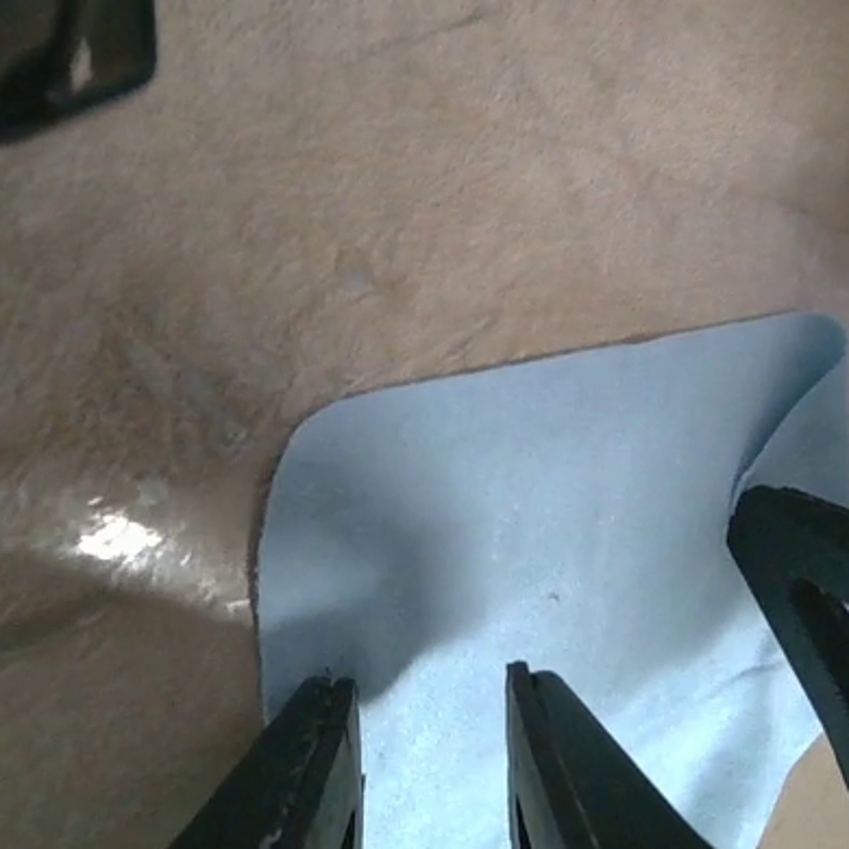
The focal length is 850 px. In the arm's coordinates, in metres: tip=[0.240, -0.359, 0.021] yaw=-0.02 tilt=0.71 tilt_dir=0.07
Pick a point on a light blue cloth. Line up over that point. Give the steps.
Light blue cloth: at (466, 525)
Where the gripper would land: (383, 676)
Gap right in the image ≈ 0.013 m
Gap up in the image ≈ 0.015 m
Image right, in the arm's axes = (cos(yaw), sin(yaw)) = (cos(-0.02), sin(-0.02)) = (1.000, -0.020)
Image up, in the arm's axes = (-sin(yaw), cos(yaw)) = (0.020, 1.000)
Move = gap right * image right + gap up * image up = 0.013 * (1.000, -0.020) + 0.015 * (0.020, 1.000) = (0.013, 0.015) m
New position = tip + move = (0.240, -0.359) + (0.013, 0.015) = (0.253, -0.344) m
Length of the move = sqrt(0.013^2 + 0.015^2) = 0.01985 m
Lined up before moving (within 0.02 m)? 0.01985 < 0.02, so yes
